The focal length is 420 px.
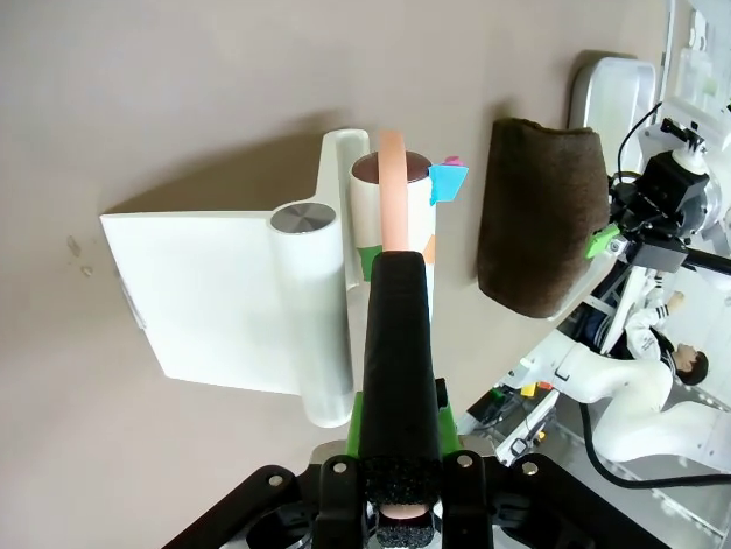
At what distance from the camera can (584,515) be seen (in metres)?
0.081

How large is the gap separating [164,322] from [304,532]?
0.133m

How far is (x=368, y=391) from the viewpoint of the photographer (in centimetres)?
11.1

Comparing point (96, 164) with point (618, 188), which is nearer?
point (96, 164)

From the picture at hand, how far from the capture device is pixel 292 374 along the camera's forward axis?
19.7 cm

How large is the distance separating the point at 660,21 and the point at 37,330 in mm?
882

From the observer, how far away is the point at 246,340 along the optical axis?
18.9 centimetres

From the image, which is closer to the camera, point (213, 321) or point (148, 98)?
point (148, 98)

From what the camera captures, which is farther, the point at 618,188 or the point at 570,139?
the point at 618,188

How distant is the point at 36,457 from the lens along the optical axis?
0.179m

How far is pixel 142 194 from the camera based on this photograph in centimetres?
17.3

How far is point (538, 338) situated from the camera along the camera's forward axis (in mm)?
654

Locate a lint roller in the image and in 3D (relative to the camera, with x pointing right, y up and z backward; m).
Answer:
[391, 197], at (0.011, 0.032, -0.173)

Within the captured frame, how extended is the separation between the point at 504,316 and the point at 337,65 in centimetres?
38.7

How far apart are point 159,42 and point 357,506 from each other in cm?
18.3

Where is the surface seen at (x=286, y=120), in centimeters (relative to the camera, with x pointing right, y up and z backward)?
(-4.1, 7.9, -20.6)

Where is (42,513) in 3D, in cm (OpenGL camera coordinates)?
(-21.8, -16.0, -19.1)

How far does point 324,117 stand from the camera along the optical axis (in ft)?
0.720
